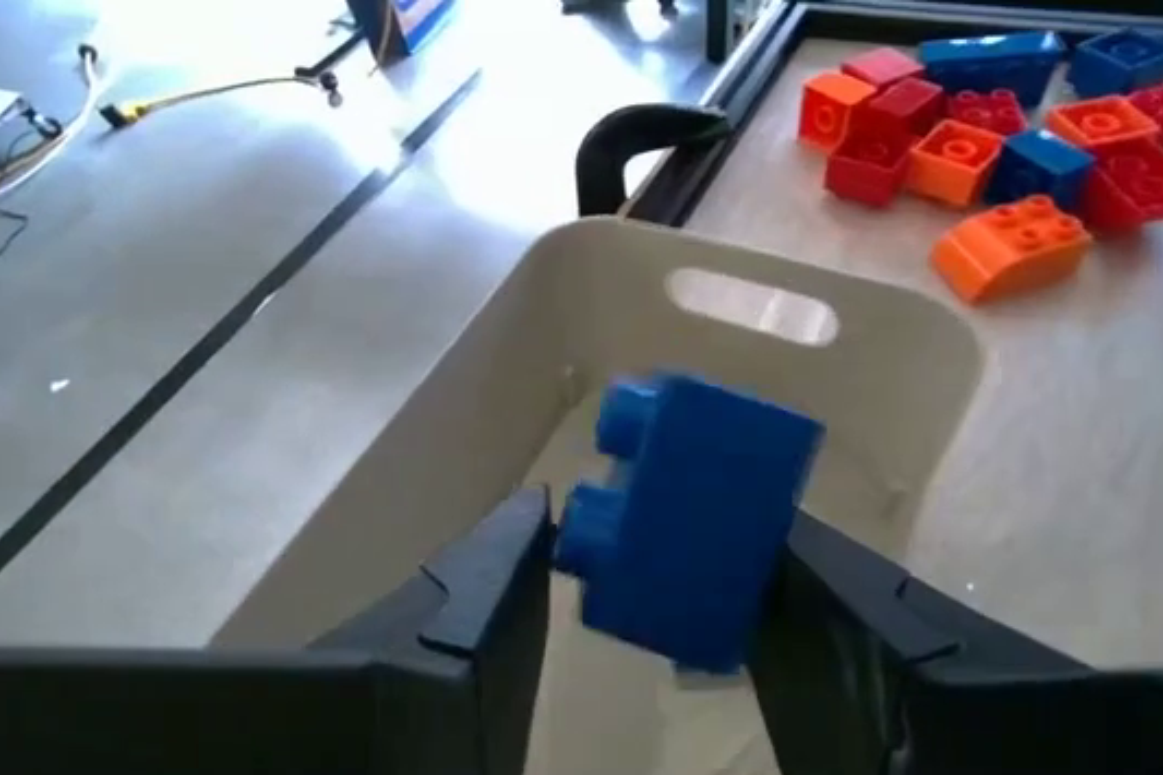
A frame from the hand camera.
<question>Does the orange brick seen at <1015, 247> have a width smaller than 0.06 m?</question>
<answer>yes</answer>
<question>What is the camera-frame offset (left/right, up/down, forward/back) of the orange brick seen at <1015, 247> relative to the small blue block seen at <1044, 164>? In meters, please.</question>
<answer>left by 0.024 m, down by 0.039 m and back by 0.017 m</answer>
